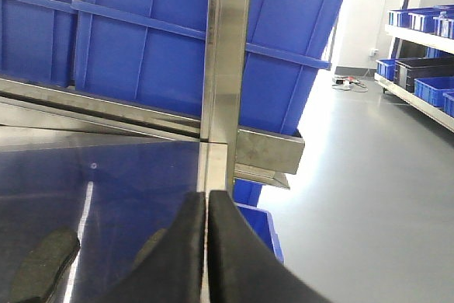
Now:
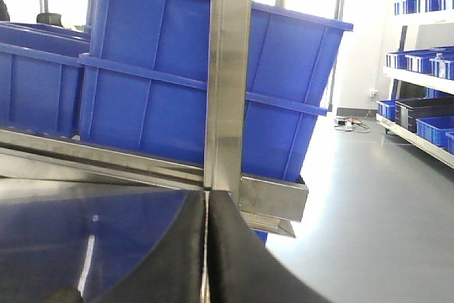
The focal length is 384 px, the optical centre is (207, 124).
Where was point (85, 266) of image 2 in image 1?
[82, 210]
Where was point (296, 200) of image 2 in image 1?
[293, 153]
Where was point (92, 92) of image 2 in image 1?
[87, 40]
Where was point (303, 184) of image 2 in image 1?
[299, 137]
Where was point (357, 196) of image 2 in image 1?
[351, 153]
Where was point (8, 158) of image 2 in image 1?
[3, 105]
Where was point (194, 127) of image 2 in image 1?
[192, 79]
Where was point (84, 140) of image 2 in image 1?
[79, 89]
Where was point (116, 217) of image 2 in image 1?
[113, 165]
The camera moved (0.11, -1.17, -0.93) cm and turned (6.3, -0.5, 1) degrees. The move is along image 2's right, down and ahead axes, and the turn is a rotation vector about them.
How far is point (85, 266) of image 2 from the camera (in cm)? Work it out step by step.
Same point in image 1: (82, 210)
Lens distortion: small
Without the rotation = (82, 210) rotated by (-6.3, 0.5, -1) degrees = (84, 258)
Disparity in y = 258 − 266 = -8 px, too small to triangulate
Depth ≈ 43.9 cm
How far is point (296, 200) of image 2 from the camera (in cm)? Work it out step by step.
Same point in image 1: (293, 153)
Lens distortion: small
Without the rotation = (293, 153) rotated by (-6.3, 0.5, -1) degrees = (299, 195)
Disparity in y = 195 − 200 = -5 px, too small to triangulate
Depth ≈ 71.1 cm
